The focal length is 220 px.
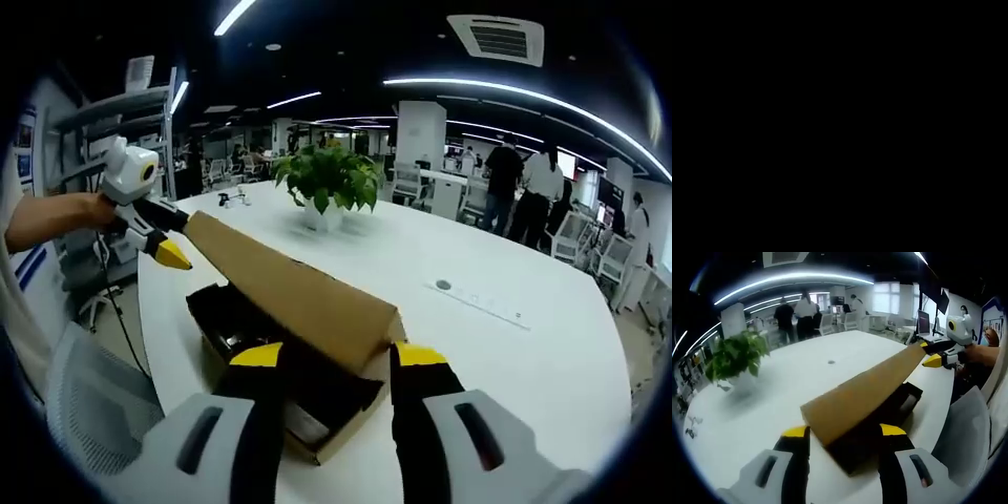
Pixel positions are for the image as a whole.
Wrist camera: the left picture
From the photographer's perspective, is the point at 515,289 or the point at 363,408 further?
the point at 515,289

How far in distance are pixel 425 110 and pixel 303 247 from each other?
5624 millimetres

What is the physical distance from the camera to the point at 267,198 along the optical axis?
48.57 inches

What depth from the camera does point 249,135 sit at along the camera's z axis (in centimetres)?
581.0

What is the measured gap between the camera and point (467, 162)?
437.1cm

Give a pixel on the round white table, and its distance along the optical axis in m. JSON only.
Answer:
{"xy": [503, 336], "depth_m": 0.321}

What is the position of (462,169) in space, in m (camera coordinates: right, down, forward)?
(3.025, -1.901, 4.471)

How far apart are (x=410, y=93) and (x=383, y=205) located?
4.812 meters

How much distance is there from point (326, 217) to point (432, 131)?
17.313 ft

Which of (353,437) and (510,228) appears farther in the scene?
(510,228)

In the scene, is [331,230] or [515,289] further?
[331,230]

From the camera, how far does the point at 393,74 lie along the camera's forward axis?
3275 millimetres

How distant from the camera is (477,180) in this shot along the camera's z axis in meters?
2.562

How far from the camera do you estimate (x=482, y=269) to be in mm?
553

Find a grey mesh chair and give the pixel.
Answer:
[95,419]

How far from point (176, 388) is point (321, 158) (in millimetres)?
649

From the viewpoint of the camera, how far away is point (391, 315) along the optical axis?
10.1 cm

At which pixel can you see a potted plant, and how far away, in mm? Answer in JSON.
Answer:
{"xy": [330, 185], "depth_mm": 659}

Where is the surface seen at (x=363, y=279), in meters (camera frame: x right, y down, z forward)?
(0.061, 0.072, 0.516)

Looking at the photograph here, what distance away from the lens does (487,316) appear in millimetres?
380

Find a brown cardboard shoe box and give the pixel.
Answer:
[316,441]
